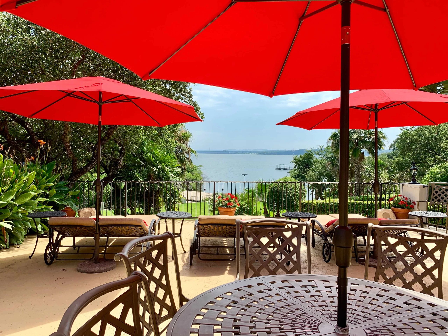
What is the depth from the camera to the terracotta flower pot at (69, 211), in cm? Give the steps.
Edges: (64, 207), (74, 217)
Physical span across the line of sight ≈ 28.9 cm
Span in pixels = √((74 - 64)² + (217 - 207)²) = 14 px
Focal length ≈ 290 px
Depth = focal length × physical span / span in pixels = 290 × 28.9 / 14 = 598.6 cm
